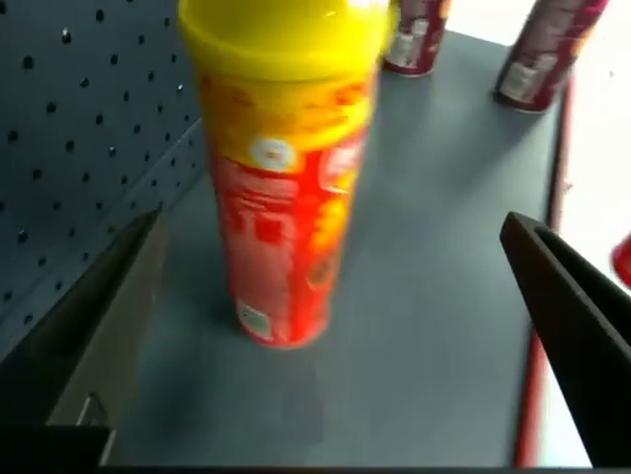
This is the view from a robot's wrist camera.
### Tell me the distance from the viewpoint to the spot at pixel 16,115. I need it in cm. Leave out the unit.
21.0

### Give me the depth of the spot at pixel 408,74. I need it in cm. Leave out the unit.
49.0

### Find the distance between the spot at pixel 345,175 and the camera. I need it in cm. Leave out the unit.
18.2

